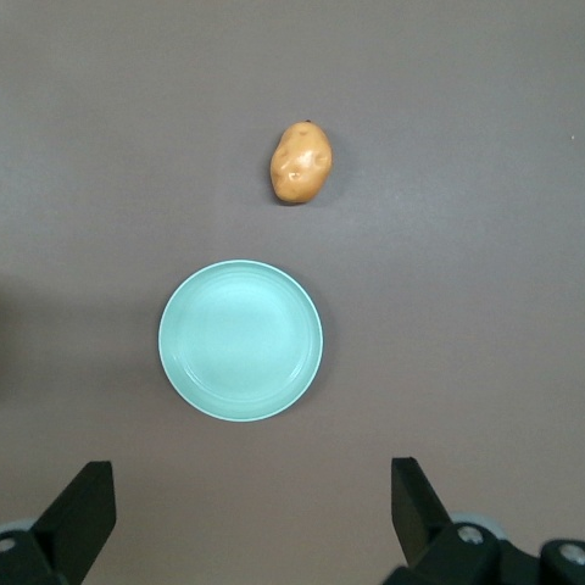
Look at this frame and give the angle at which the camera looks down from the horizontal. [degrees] 85
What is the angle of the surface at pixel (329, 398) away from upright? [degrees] 90
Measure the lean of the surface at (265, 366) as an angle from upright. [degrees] 89
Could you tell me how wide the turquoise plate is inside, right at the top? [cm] 18.5
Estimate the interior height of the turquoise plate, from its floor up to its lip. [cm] 1.4
